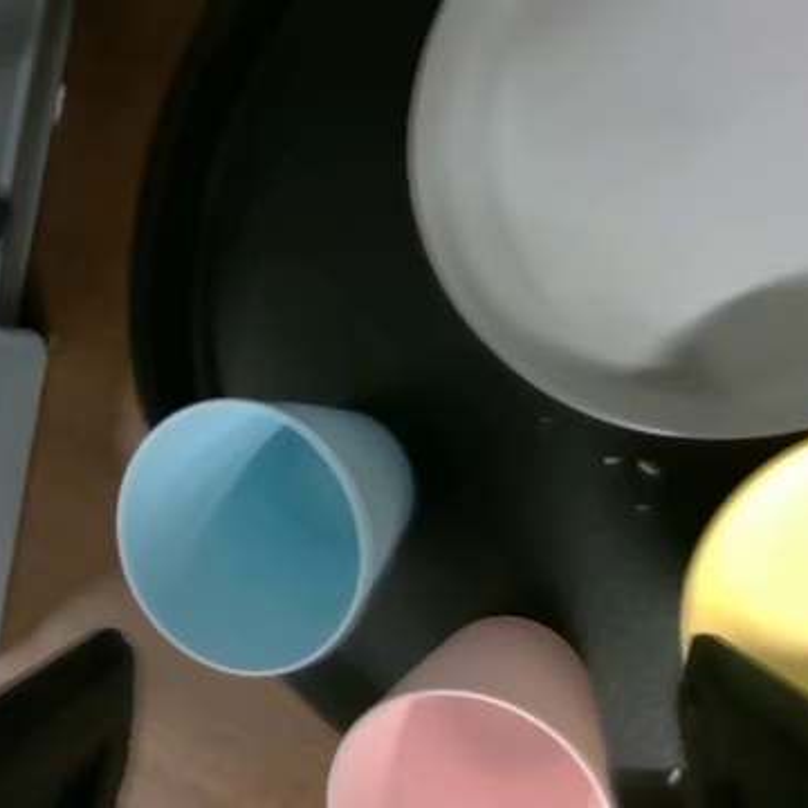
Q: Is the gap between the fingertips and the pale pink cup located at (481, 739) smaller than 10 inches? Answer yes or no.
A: yes
